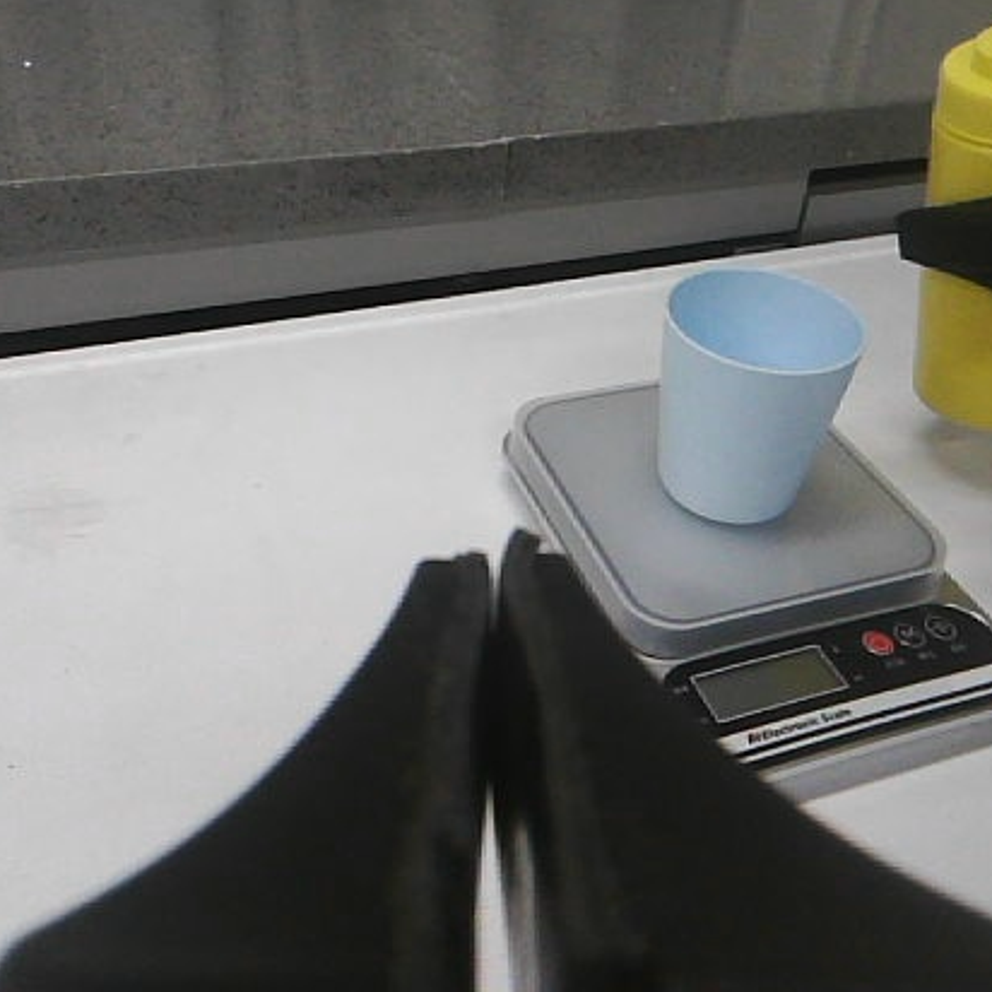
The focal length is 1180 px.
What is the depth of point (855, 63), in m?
0.78
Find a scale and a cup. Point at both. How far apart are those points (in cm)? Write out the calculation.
Scale: pixel (812, 632), depth ≈ 45.0 cm
Cup: pixel (764, 347), depth ≈ 48.2 cm
Offset in the image plane ≈ 10.9 cm
Depth offset = 48.2 - 45.0 = 3.2 cm
Distance = sqrt(offset in the image plane^2 + depth offset^2) = sqrt(10.9^2 + 3.2^2) = 11.4 cm
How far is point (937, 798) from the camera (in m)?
0.41
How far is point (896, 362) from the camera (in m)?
0.65
